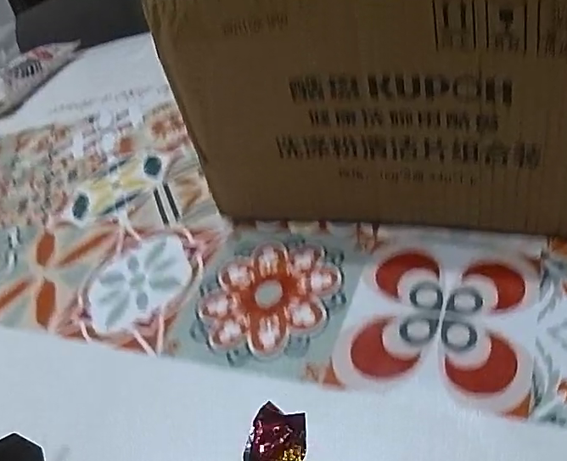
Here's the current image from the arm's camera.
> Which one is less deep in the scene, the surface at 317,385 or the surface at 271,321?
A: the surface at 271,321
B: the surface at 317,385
B
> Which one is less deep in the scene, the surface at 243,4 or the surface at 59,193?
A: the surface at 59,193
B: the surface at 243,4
B
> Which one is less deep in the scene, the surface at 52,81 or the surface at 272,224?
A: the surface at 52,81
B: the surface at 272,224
B
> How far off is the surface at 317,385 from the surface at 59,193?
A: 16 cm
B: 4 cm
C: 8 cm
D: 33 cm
D
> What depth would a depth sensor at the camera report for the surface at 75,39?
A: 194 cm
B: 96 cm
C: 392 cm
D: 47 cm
B
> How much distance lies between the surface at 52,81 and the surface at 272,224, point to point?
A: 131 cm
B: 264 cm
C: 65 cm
C
